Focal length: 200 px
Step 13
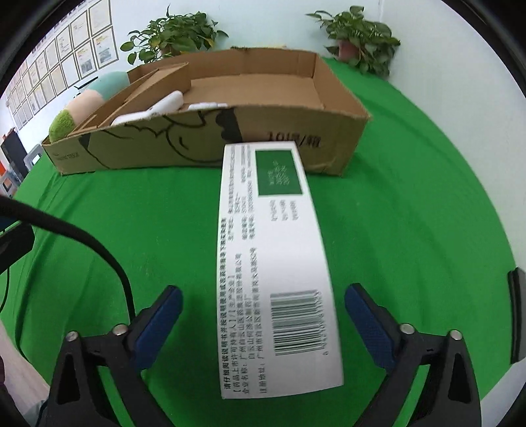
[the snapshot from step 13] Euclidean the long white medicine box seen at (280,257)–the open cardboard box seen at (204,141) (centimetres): 13.0
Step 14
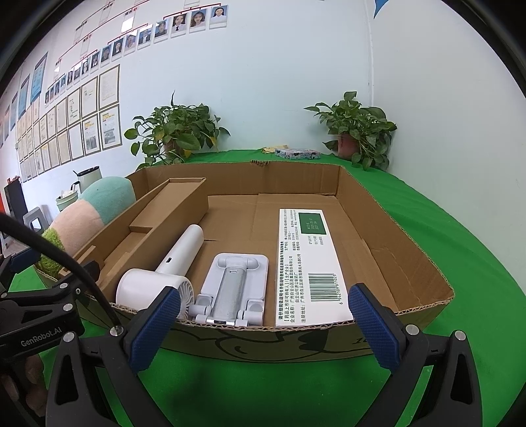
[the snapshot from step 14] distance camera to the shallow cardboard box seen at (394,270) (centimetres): 19.6
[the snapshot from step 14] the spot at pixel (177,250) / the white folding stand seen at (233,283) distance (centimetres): 7.8
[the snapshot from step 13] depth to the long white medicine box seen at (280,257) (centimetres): 11.2
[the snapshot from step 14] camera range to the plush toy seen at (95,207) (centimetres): 19.2
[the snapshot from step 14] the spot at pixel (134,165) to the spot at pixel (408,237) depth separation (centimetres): 100.1
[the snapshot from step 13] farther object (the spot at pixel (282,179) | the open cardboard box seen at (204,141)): open cardboard box seen at (204,141)
